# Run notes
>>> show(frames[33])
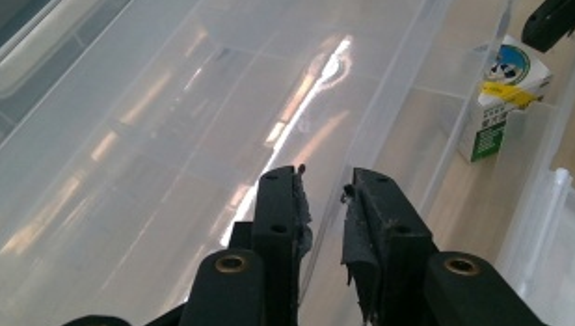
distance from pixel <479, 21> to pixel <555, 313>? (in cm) 22.3 cm
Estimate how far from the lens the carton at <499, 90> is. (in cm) 23.8 cm
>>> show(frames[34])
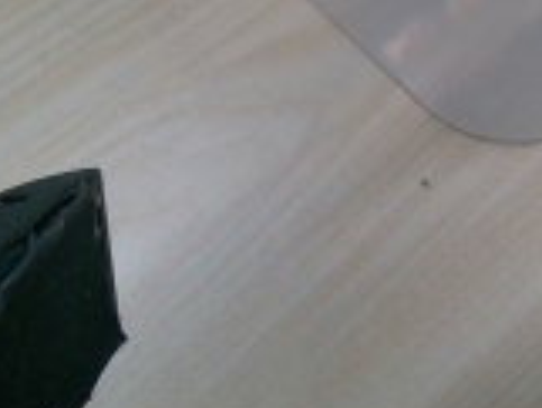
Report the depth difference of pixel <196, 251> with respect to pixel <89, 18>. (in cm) -2.9 cm
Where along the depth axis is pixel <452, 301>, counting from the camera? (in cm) 15.9 cm
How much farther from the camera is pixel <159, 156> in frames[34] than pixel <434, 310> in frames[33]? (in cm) 11.8 cm
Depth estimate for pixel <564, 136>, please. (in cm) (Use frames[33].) 28.3 cm
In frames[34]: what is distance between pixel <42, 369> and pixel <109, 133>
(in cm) 11.3 cm
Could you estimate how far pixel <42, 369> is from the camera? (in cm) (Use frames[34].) 8.3 cm
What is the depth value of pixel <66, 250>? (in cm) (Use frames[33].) 31.0 cm
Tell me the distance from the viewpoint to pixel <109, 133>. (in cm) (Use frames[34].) 19.0 cm
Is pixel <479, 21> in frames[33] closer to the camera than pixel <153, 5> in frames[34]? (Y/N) N
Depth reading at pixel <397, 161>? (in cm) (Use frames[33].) 29.2 cm
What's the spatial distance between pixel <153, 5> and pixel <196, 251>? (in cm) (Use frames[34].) 7.2 cm
